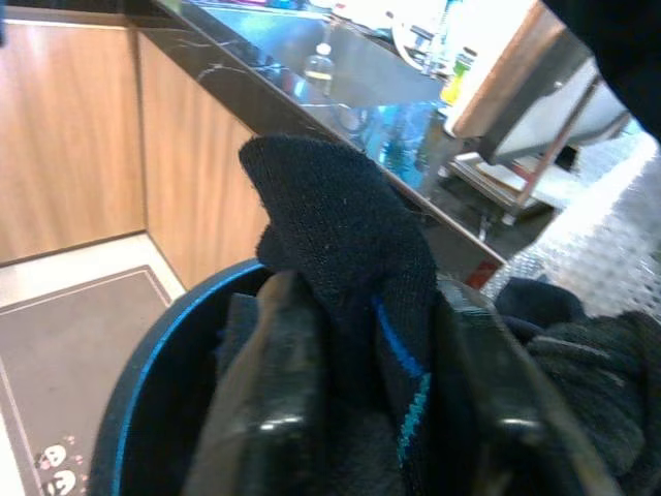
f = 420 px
the surface at 217,261–the surface at 251,160 distance	89.2 cm
distance from camera to the surface at 251,160	8.2 cm
larger camera distance the surface at 363,417 or the surface at 132,270	The surface at 132,270
depth of the surface at 133,399	18.1 cm
the surface at 217,261 camera distance	93.7 cm
the surface at 307,354 vs the surface at 130,145 farther	The surface at 130,145
